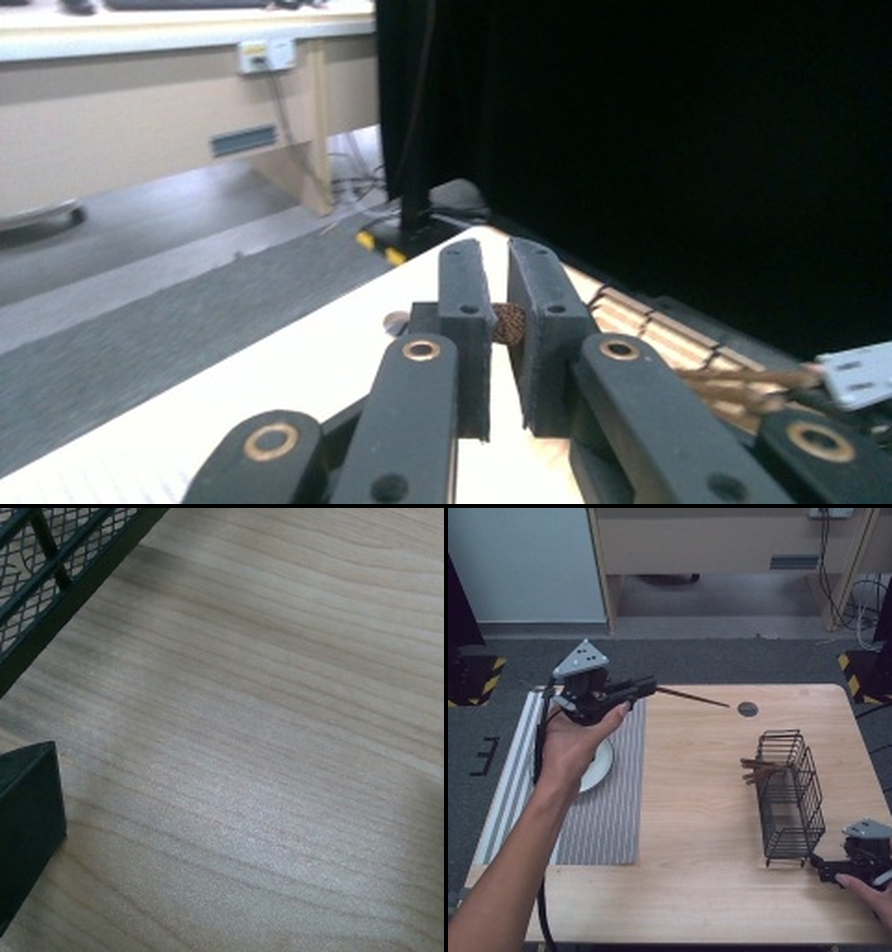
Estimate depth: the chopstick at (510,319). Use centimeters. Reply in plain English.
About 9.0 cm.
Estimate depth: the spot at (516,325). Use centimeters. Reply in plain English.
About 8.9 cm.
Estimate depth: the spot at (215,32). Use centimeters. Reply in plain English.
About 125.2 cm.
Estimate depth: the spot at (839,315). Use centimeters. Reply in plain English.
About 102.4 cm.
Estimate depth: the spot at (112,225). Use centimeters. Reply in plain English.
About 165.6 cm.
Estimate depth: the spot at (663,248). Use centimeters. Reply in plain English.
About 127.5 cm.
